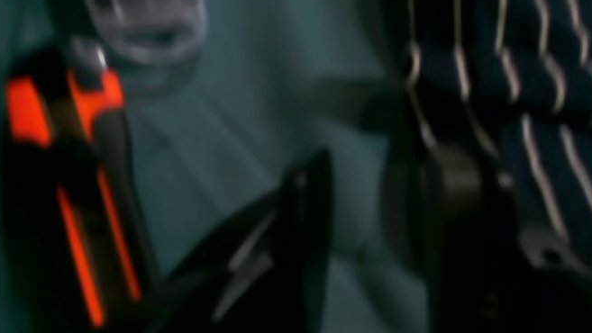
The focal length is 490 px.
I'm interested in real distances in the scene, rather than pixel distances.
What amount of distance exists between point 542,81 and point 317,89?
11.6cm

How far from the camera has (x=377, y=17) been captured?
27.9 cm

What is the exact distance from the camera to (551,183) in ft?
0.76

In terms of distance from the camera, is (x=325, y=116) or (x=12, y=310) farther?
(x=325, y=116)

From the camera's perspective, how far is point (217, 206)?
8.79 inches

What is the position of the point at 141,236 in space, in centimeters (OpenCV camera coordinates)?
(-5.9, 2.8, 20.5)

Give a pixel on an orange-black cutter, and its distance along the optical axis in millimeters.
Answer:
(77,192), 204 millimeters

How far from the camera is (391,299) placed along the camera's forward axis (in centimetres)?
21.3

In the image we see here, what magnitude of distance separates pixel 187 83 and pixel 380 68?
97 mm

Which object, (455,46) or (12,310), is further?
(455,46)

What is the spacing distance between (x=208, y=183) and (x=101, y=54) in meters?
0.07

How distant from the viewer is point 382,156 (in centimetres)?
24.3

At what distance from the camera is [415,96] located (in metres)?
0.25

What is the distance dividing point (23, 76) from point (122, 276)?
88 millimetres

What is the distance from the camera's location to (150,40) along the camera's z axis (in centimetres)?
24.5

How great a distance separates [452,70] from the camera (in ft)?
0.78

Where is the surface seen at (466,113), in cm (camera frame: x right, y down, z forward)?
(8.7, -2.7, 24.3)
